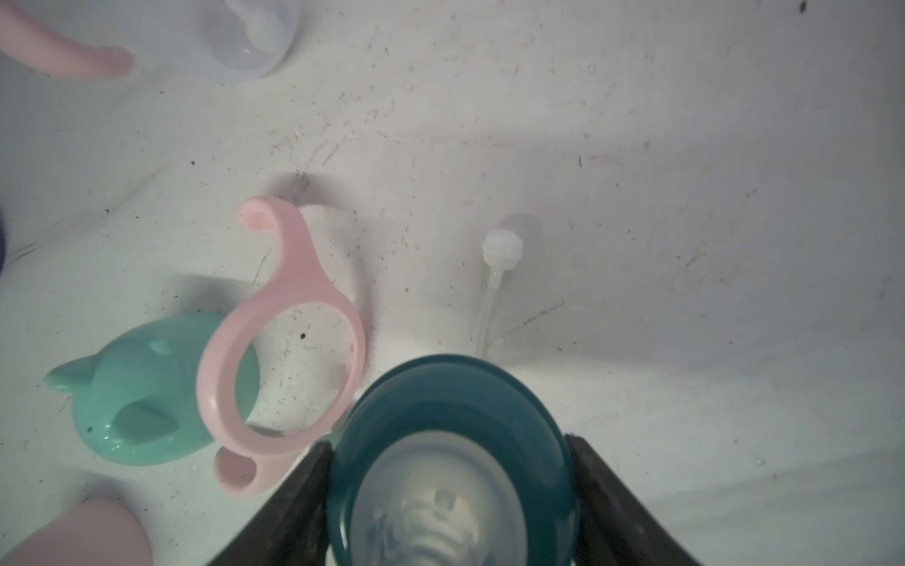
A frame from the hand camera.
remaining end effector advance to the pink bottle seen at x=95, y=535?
roughly 3.3 cm
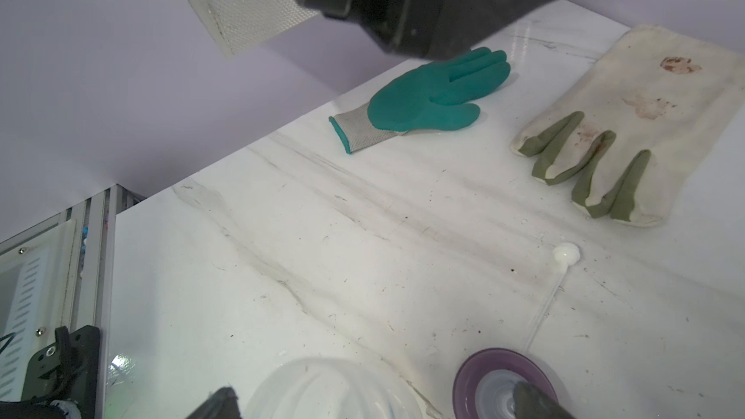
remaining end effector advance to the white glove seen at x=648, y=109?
roughly 25.6 cm
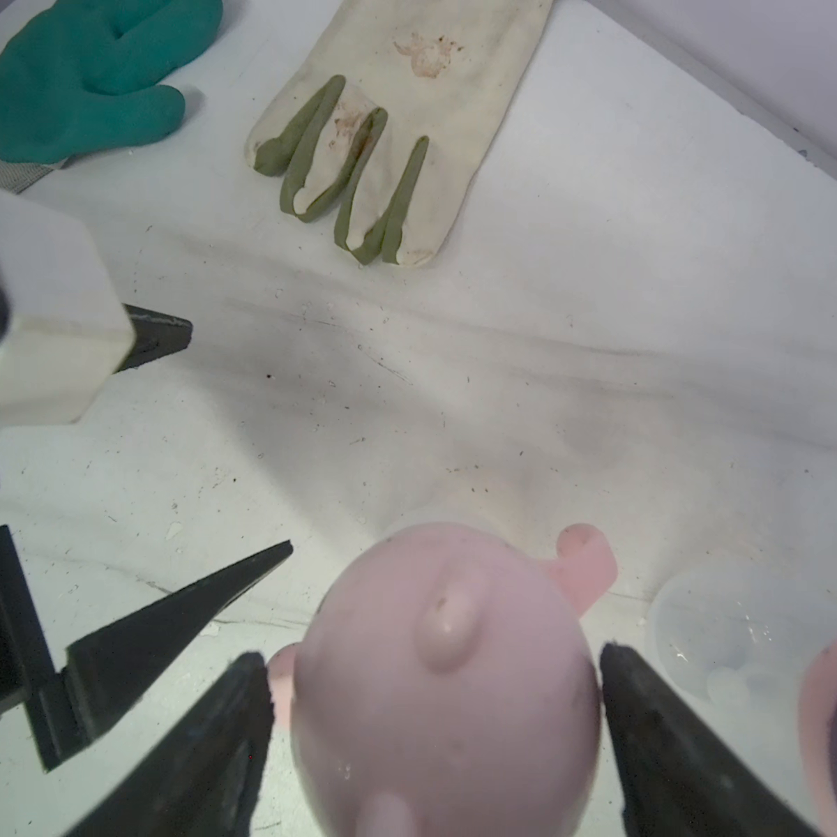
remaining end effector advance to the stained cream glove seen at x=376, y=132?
roughly 27.5 cm
